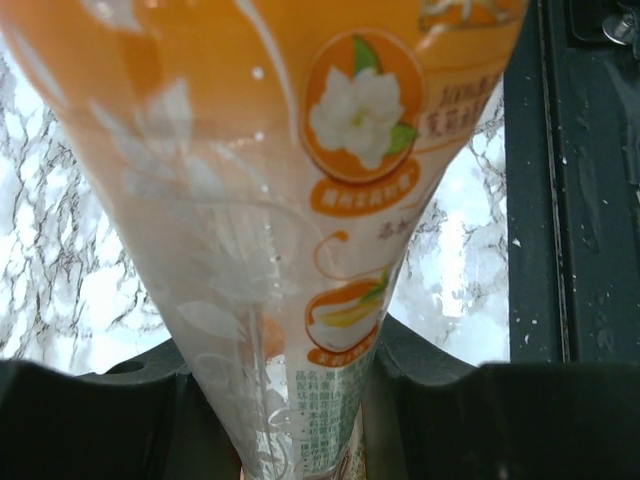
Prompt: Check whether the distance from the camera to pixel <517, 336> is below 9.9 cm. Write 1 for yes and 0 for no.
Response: 0

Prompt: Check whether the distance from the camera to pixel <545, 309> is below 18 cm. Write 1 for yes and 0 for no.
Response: 0

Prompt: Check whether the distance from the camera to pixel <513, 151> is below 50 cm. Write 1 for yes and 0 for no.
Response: 1

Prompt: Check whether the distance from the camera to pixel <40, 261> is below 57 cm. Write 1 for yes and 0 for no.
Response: 1

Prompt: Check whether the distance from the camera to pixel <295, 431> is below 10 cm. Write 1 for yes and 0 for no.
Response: 1

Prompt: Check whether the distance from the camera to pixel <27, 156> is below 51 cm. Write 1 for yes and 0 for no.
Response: 1

